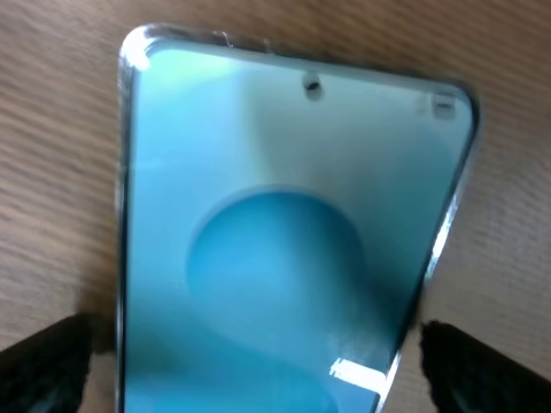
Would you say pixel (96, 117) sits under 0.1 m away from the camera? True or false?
true

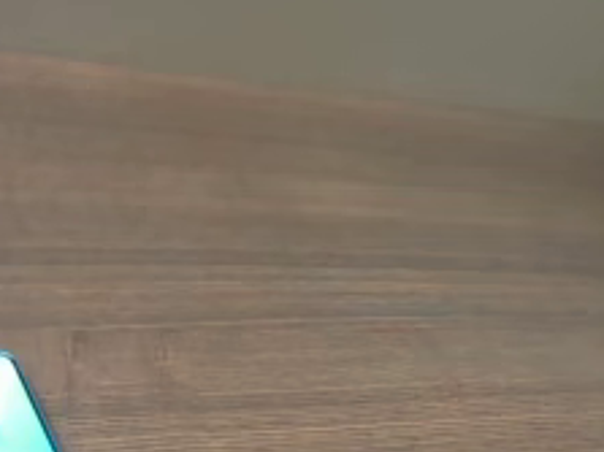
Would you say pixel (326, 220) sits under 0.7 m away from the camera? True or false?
true

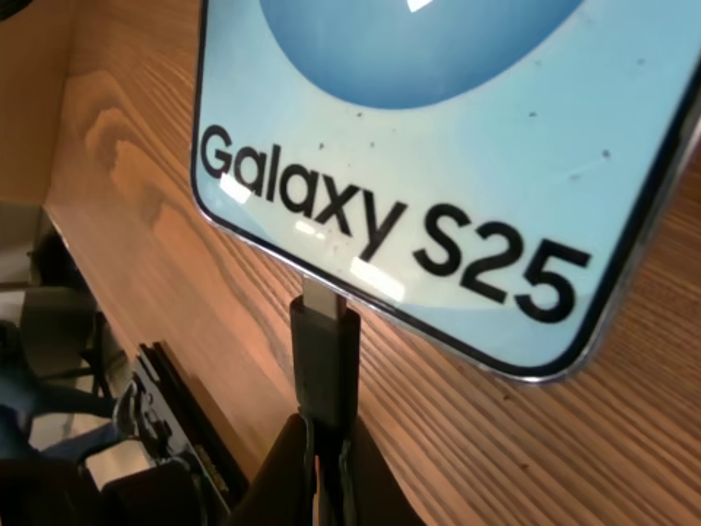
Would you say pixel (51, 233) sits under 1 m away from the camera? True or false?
false

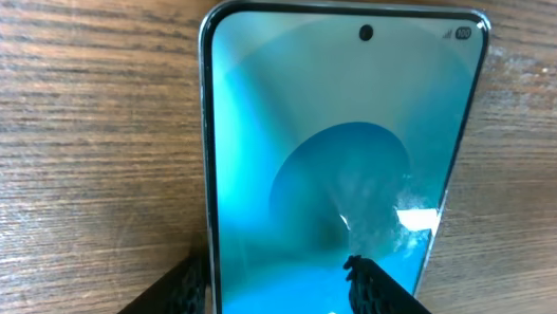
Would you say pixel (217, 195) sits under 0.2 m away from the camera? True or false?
true

